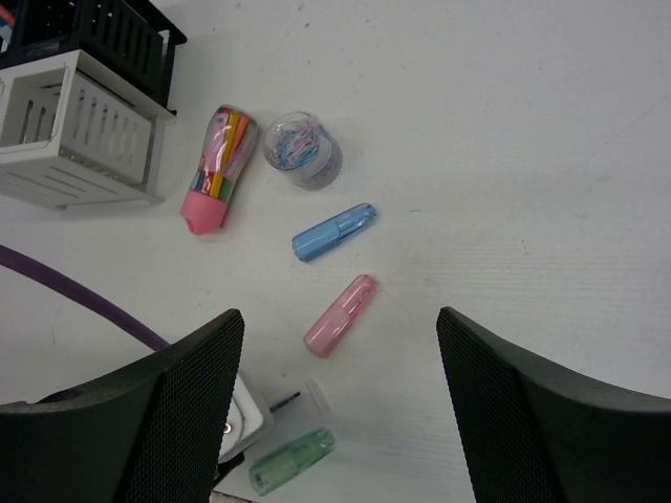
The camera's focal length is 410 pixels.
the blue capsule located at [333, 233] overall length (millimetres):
85
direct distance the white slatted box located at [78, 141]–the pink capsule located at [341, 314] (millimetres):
292
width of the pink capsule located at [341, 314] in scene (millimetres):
25
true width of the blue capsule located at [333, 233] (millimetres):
23
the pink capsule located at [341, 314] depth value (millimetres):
364
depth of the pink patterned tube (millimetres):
411
